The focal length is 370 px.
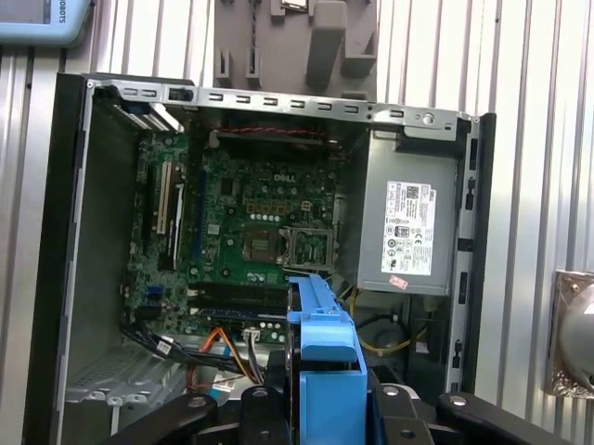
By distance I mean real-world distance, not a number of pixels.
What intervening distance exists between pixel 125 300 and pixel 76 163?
0.203m

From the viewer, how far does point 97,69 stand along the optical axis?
1.537 ft

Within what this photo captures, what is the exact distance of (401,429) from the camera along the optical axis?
0.090 metres

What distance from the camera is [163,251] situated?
1.463 ft

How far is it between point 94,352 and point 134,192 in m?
0.185

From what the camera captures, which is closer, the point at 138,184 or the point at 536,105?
the point at 138,184

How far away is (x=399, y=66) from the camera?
0.479 m

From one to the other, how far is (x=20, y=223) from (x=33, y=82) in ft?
0.599

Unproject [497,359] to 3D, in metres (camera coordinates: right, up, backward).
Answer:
(0.264, -0.172, -0.474)

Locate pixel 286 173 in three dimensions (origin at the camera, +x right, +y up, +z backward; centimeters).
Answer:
(-1.0, 6.5, -45.1)

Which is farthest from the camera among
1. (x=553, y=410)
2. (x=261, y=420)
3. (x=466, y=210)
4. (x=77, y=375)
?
(x=553, y=410)

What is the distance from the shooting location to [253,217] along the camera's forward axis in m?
0.443

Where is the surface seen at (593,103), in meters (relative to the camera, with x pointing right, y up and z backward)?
(0.396, 0.164, -0.483)

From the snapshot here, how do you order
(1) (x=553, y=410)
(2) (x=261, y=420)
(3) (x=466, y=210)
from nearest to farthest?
1. (2) (x=261, y=420)
2. (3) (x=466, y=210)
3. (1) (x=553, y=410)

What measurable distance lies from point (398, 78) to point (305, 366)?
45.1 cm

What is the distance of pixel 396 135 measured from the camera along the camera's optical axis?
0.312 meters

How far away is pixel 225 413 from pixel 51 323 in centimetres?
24.9

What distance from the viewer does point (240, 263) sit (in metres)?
0.448

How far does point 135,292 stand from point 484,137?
0.406 meters

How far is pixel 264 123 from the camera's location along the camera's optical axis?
0.310m

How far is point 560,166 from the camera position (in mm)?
480

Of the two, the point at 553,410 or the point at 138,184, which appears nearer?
the point at 138,184

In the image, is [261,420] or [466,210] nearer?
[261,420]
